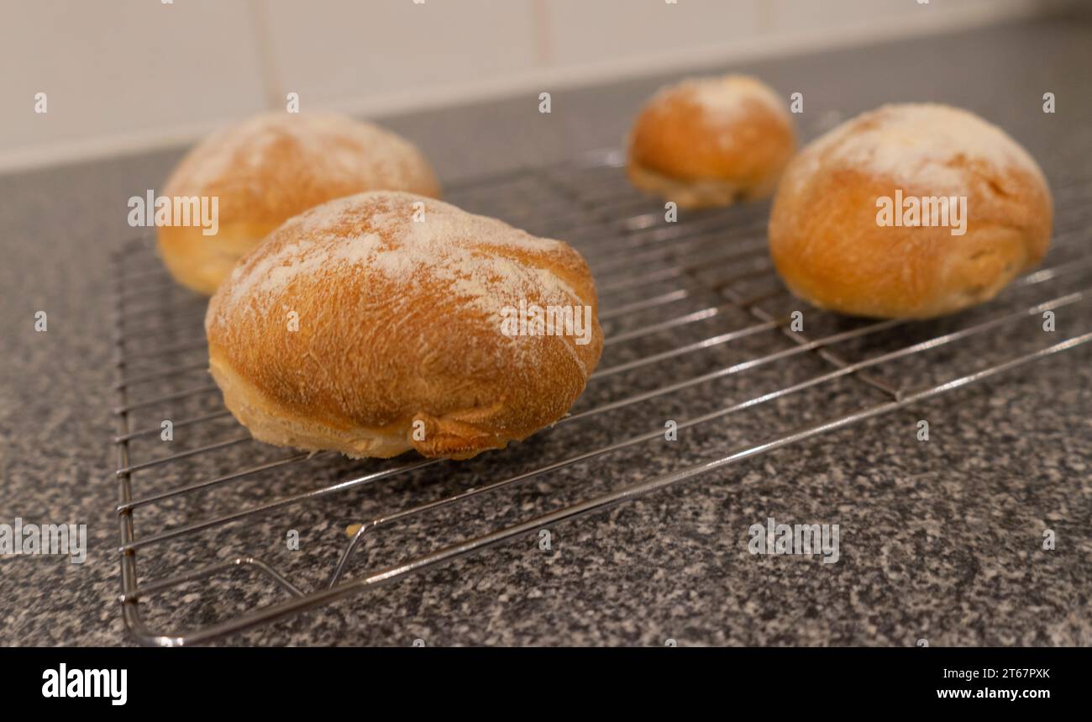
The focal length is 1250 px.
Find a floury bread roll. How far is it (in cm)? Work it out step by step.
Location: (402, 329)
Endpoints: (208, 335), (599, 325)
Size in pixels = sqrt((599 - 208)^2 + (335 - 325)^2) = 391 px
True size ≈ 11.0 cm
Distance = focal length * true size / size in pixels = 1250 * 11.0 / 391 = 35.2 cm
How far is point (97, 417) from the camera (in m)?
0.427
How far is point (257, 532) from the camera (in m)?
0.357
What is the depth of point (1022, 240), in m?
0.421
